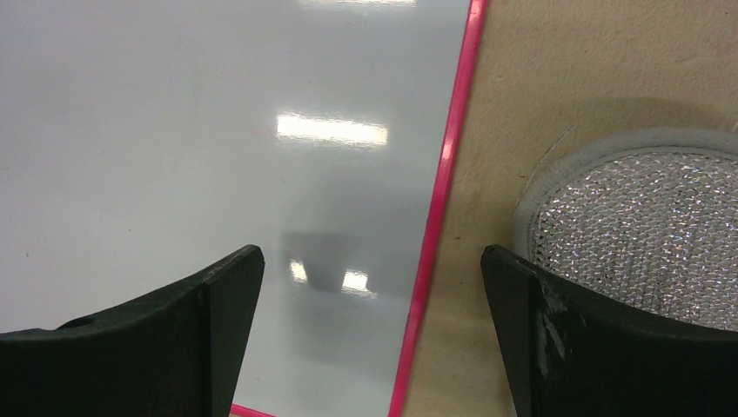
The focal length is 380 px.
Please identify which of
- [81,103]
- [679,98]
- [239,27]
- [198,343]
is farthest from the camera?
[81,103]

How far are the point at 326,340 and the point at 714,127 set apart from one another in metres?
0.173

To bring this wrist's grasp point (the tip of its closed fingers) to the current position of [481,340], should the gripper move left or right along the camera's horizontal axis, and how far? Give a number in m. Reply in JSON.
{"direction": "right", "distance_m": 0.047}

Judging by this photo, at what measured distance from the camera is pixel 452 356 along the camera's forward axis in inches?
6.52

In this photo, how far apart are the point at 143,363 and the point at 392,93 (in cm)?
11.9

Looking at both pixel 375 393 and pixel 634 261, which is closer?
pixel 634 261

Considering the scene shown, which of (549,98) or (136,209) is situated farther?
(136,209)

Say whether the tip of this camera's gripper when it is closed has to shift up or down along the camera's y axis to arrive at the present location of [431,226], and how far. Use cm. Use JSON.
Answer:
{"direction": "up", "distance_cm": 2.1}

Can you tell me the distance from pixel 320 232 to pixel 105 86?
11.8cm

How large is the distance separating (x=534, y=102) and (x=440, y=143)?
37 millimetres

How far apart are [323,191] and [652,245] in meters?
0.128

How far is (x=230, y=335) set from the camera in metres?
0.113

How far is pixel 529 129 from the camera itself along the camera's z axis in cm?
14.1

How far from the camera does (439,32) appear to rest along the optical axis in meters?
0.139

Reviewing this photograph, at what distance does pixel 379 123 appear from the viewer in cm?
15.0

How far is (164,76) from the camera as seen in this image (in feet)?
0.533

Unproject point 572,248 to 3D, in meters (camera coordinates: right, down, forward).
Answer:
(0.074, 0.013, 0.142)

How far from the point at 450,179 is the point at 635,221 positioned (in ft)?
0.226

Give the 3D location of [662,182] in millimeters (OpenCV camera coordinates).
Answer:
(103, -11, 134)

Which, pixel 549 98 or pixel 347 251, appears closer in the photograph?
pixel 549 98

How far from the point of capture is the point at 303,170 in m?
0.160

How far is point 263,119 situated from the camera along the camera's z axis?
15.8 cm

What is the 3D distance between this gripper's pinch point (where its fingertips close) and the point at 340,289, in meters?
0.025

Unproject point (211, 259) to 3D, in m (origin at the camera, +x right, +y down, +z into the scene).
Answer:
(-0.077, 0.021, 0.177)

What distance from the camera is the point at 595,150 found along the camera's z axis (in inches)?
5.44

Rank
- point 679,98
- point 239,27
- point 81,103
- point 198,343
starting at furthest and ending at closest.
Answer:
point 81,103, point 239,27, point 679,98, point 198,343

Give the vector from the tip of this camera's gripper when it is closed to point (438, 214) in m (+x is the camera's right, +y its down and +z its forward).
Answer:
(0.027, -0.026, 0.005)
